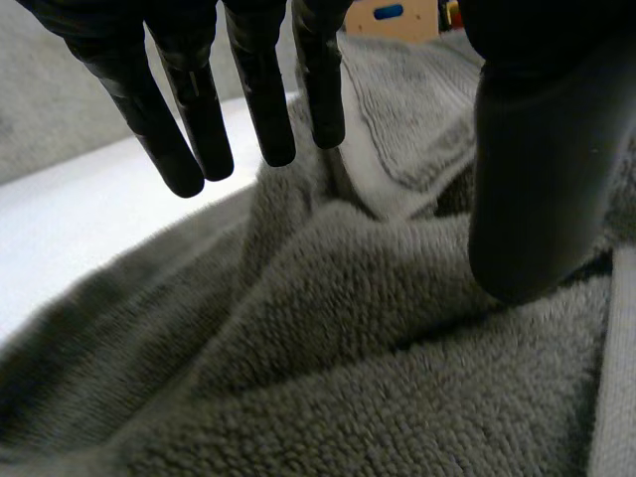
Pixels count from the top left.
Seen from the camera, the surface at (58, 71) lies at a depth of 22 in.
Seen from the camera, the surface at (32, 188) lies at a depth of 19 in.
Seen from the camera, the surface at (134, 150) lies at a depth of 22 in.
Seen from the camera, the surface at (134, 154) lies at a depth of 21 in.
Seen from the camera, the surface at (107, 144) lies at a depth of 25 in.
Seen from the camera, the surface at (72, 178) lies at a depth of 18 in.
